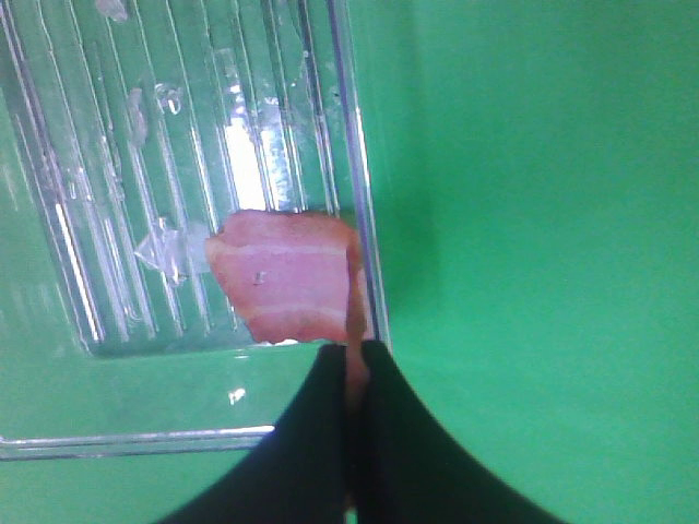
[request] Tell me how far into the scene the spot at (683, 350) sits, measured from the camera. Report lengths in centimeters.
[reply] It's about 20.1 cm away.
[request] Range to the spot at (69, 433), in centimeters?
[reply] Depth: 23.8 cm.
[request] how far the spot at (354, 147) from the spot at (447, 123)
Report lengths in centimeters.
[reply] Looks like 3.3 cm.
